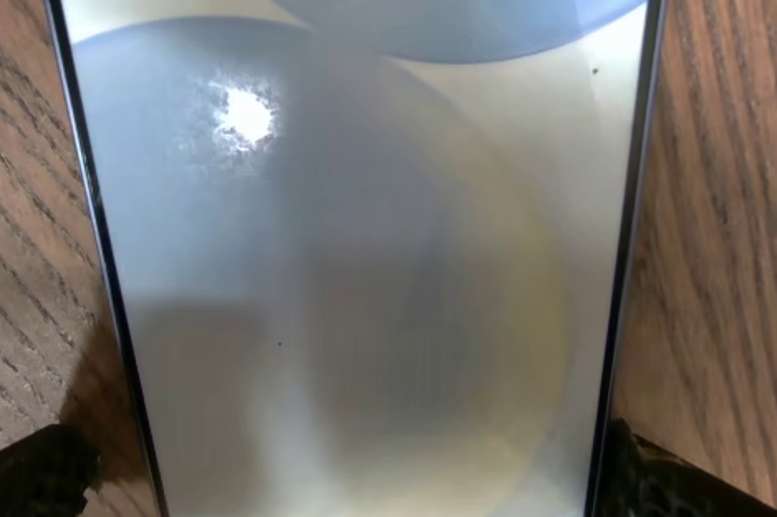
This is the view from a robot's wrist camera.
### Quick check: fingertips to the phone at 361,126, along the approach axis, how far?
0.5 centimeters

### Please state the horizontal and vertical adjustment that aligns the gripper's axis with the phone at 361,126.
right by 0.3 centimeters, up by 5.7 centimeters

